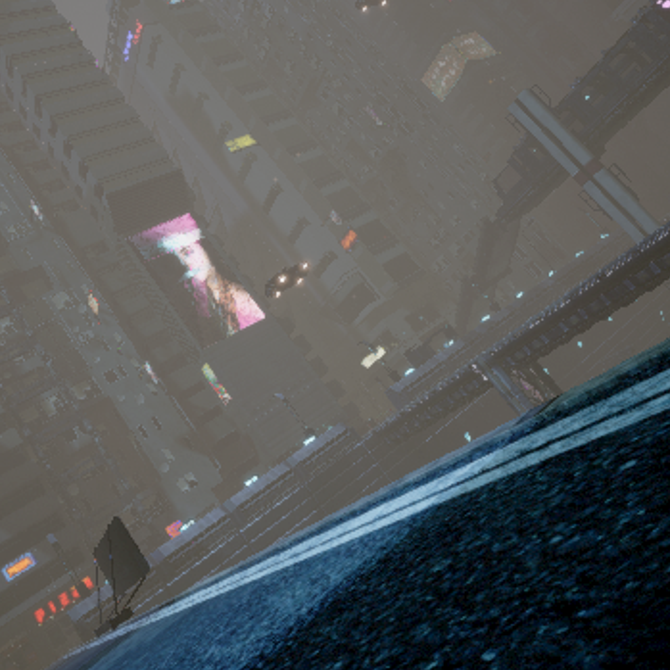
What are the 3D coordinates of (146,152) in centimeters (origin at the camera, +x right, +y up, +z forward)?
(-1994, 1911, 6238)

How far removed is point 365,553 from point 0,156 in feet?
227

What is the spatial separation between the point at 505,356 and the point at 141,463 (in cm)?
3429

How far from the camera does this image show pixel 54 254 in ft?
187

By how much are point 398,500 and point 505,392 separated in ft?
116

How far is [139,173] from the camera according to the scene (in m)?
60.9

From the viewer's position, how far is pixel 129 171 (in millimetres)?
60476

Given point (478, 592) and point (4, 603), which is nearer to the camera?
point (478, 592)

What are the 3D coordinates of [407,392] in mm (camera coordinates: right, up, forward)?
(5529, -4774, 52102)

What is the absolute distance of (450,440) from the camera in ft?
168

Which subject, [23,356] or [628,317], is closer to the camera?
[23,356]

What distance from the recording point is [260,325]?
61.9 metres

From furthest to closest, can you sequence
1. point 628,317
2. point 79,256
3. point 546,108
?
point 628,317 → point 79,256 → point 546,108

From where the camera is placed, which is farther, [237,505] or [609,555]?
[237,505]

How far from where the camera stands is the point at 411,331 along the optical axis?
269ft

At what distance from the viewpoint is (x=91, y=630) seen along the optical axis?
110 feet

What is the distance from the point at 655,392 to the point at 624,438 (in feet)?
1.40

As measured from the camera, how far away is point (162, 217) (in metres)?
62.7

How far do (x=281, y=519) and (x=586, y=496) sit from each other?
41.7 meters

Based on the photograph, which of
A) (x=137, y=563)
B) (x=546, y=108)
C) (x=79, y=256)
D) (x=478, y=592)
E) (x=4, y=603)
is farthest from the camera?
(x=79, y=256)

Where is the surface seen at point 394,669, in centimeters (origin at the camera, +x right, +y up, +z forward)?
(14, -84, 157)

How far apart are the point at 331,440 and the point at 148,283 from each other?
83.8 feet

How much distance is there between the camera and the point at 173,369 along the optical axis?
59153mm
